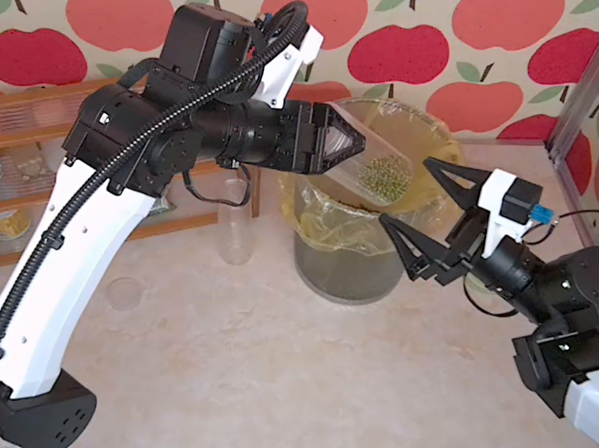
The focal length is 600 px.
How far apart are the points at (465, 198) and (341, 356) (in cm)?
37.0
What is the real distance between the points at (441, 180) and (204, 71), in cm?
34.6
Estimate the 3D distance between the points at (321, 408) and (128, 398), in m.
0.289
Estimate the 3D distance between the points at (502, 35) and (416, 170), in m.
0.575
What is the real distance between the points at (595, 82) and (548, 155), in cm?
17.1
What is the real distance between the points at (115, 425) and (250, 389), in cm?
20.5
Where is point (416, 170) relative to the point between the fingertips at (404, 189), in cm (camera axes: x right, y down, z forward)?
1.3, -2.0, 0.1
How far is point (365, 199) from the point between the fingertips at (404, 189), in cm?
4.3
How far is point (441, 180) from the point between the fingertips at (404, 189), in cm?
5.6
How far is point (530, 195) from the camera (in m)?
0.550
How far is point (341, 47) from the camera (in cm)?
111.3
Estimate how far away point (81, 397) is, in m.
0.533
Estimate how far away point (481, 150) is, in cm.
121.4
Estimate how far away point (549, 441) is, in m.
0.864
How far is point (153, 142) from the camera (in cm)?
43.4
